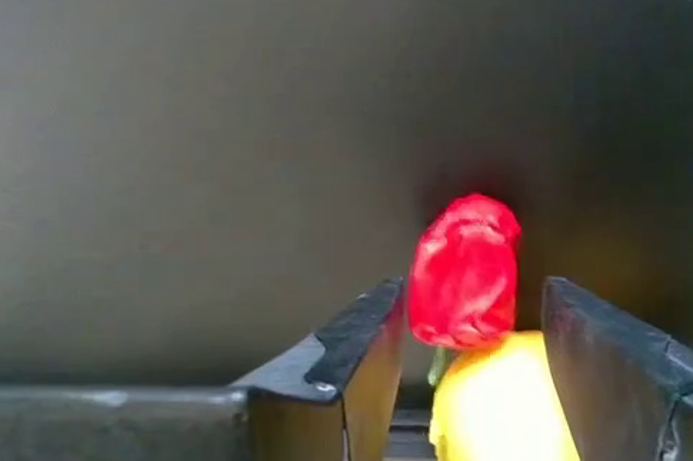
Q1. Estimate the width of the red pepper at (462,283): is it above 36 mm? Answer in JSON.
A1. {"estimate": false}

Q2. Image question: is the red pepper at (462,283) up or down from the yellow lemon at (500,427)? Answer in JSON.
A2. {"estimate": "up"}

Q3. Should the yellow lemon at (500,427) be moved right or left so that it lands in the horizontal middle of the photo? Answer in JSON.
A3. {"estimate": "left"}

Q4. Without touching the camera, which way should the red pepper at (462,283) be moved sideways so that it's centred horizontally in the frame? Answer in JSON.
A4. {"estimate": "left"}

